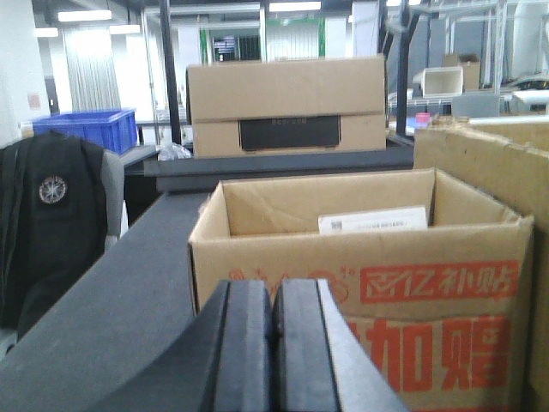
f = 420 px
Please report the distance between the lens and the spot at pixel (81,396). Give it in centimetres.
36.1
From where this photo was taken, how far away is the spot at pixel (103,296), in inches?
21.1
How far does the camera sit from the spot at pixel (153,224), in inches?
31.6
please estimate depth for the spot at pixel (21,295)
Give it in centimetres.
109.2
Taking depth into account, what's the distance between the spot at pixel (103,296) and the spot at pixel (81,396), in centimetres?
18.6
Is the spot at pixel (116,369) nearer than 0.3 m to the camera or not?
no
